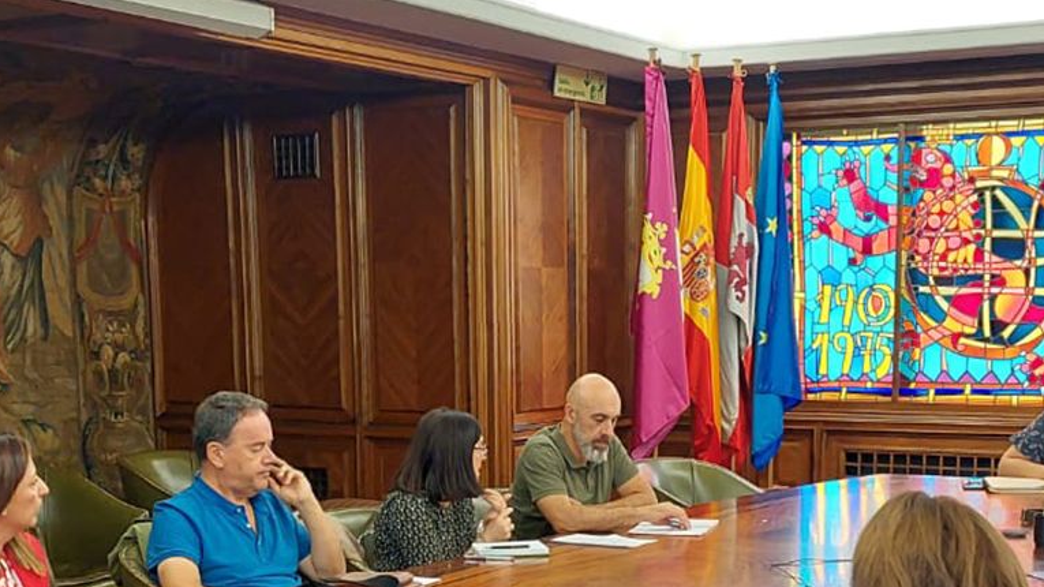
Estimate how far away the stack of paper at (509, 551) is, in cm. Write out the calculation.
Edge pixels: (466, 554), (550, 551)
Physical size: about 23.3 cm
Size in the image = sqrt((550 - 466)^2 + (554 - 551)^2) = 84 px
Focal length: about 1620 px
Distance = focal length * physical size / size in the image = 1620 * 23.3 / 84 = 449.4 cm
